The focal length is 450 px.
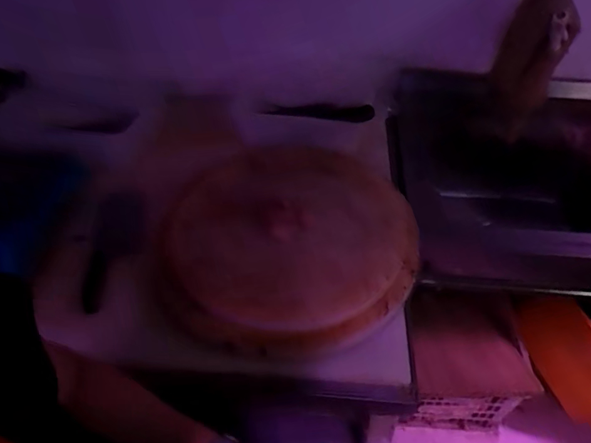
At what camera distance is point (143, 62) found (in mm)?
1296

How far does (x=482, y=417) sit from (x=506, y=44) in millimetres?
1049

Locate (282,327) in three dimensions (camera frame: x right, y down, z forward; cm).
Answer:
(-2.0, 16.2, 68.3)

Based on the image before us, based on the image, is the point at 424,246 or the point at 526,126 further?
the point at 526,126

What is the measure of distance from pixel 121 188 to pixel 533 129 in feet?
3.274

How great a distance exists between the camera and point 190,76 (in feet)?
4.313

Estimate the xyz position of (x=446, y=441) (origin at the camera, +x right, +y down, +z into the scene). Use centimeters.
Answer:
(46.3, 67.4, 136.9)

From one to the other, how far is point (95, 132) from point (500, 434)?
4.733 ft

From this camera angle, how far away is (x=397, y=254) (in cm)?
74.5

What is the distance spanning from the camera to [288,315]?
693 mm

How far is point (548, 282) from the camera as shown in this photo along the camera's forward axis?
104.2 centimetres

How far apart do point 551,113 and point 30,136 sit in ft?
3.975

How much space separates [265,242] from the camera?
2.541 feet

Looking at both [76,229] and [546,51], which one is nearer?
[76,229]

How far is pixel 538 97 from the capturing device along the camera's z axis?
1.069m

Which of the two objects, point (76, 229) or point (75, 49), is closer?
point (76, 229)

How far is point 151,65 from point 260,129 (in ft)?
1.656

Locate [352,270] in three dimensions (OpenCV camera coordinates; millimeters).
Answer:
(93, 80, 731)

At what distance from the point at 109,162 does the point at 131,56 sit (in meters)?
0.500

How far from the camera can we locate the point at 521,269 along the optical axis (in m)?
0.997

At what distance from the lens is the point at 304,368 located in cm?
68.3

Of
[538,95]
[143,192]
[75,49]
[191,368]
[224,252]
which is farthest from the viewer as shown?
[75,49]

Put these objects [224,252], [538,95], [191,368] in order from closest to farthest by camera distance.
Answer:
1. [191,368]
2. [224,252]
3. [538,95]
